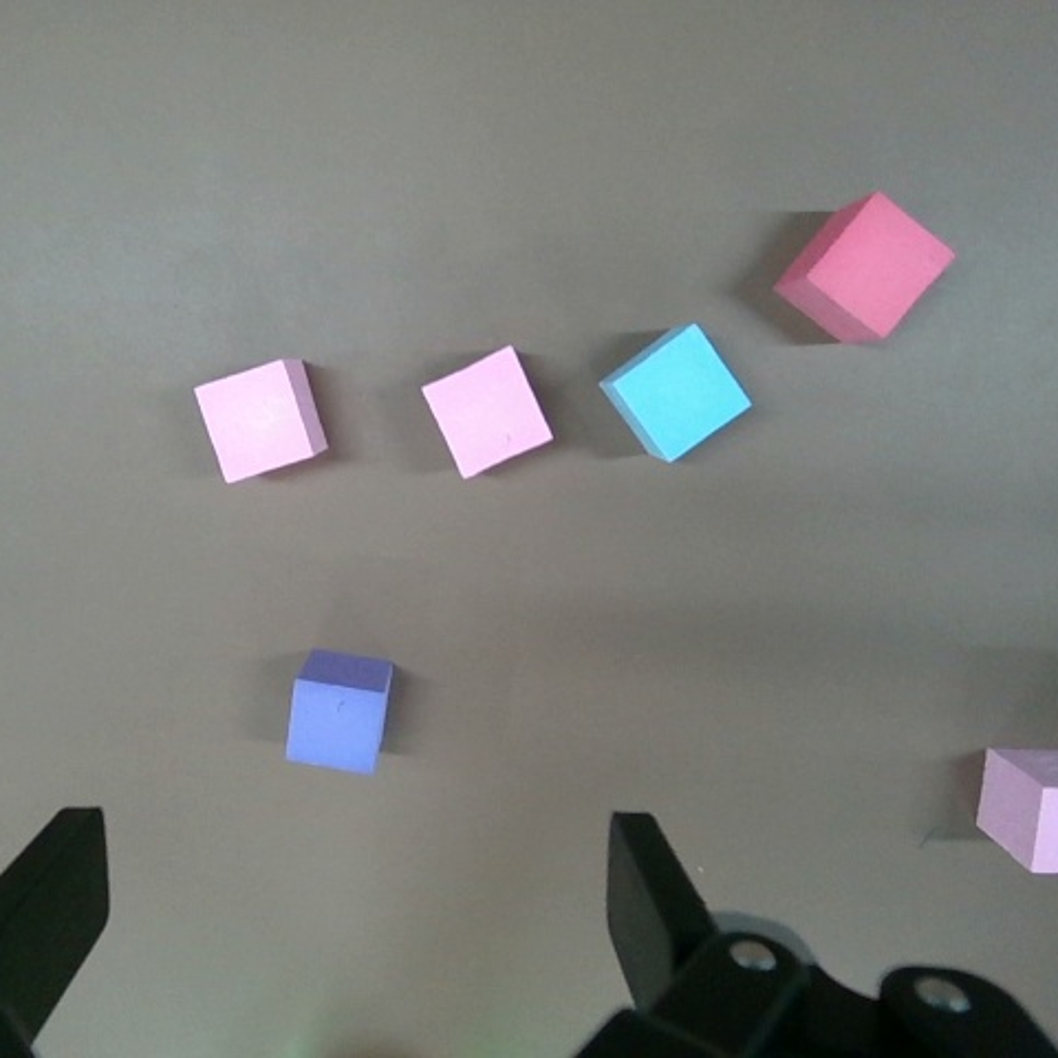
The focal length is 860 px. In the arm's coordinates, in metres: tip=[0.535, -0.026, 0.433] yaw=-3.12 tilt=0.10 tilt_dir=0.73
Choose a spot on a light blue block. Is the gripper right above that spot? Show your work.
Light blue block: pixel (675, 395)
Where the gripper would land: (445, 530)
Gap right in the image: about 0.141 m
Gap up in the image: about 0.089 m
Image right, in the arm's axes = (cos(yaw), sin(yaw)) = (cos(-3.12), sin(-3.12)) = (-1.000, -0.022)
Image up, in the arm's axes = (-sin(yaw), cos(yaw)) = (0.022, -1.000)
Move = gap right * image right + gap up * image up = 0.141 * (-1.000, -0.022) + 0.089 * (0.022, -1.000) = (-0.139, -0.092) m
New position = tip + move = (0.535, -0.026) + (-0.139, -0.092) = (0.396, -0.118) m
Length of the move = sqrt((-0.139)^2 + (-0.092)^2) = 0.167 m
Lined up (within 0.02 m)? 0.167 >= 0.02, so no
